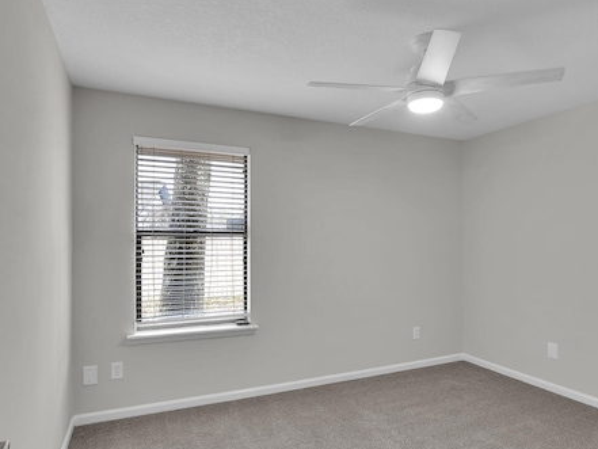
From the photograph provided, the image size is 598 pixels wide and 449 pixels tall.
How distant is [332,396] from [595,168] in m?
2.80

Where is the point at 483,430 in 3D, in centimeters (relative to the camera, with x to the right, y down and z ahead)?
(128, 143, 276)

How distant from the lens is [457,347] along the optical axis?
4.42m

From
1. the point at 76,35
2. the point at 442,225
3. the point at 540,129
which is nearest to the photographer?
the point at 76,35

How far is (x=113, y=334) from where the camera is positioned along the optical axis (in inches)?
122

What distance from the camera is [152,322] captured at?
322cm

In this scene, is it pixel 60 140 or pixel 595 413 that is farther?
pixel 595 413

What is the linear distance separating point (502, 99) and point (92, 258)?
10.8 ft

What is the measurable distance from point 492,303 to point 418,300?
2.42 feet

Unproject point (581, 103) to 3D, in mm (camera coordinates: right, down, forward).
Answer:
(2268, -964, 3332)

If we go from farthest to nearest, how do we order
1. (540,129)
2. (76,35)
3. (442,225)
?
(442,225), (540,129), (76,35)

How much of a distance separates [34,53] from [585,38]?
108 inches

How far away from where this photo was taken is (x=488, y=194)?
4.21 m

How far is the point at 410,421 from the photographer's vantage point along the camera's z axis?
293 cm

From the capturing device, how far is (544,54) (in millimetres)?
2479

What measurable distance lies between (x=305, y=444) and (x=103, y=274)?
1865mm

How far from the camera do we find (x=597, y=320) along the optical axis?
3168mm

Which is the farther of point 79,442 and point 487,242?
point 487,242

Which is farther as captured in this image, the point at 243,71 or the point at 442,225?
the point at 442,225

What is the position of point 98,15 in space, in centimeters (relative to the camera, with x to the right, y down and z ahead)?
(-98, -102, 216)

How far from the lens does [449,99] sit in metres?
2.36

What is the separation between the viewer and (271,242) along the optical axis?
359cm

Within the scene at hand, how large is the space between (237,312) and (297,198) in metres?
1.11
